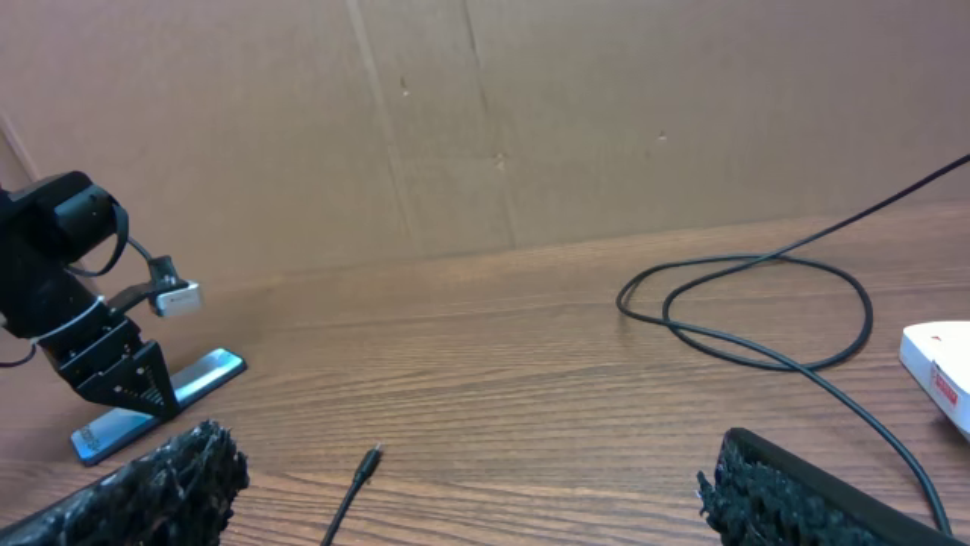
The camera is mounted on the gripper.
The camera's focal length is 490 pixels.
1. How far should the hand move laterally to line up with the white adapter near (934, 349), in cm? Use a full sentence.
Measured left/right from the fingertips, the white adapter near (934, 349) sits 26.5 cm right.
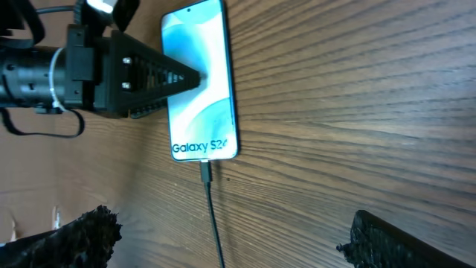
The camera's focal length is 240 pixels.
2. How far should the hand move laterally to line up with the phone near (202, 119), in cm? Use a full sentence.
Measured left/right from the fingertips, the phone near (202, 119) sits 3.5 cm left.
